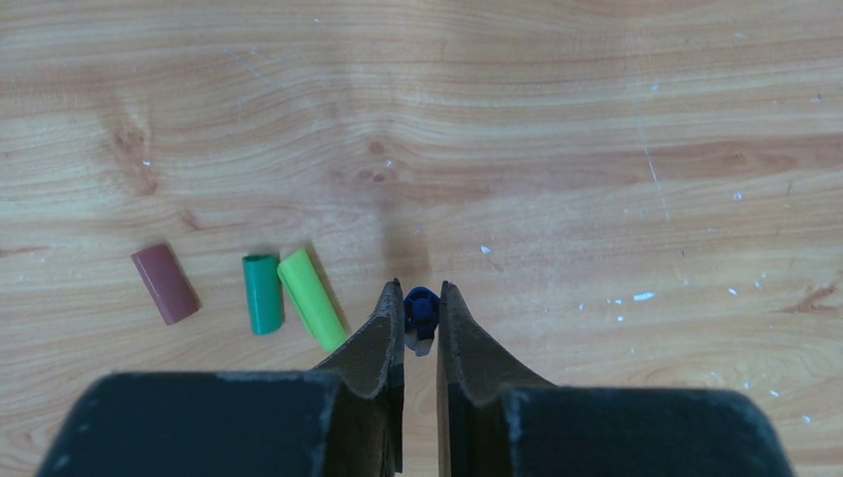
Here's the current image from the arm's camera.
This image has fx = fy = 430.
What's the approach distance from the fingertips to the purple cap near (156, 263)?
Close to 0.015m.

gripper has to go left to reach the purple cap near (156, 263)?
yep

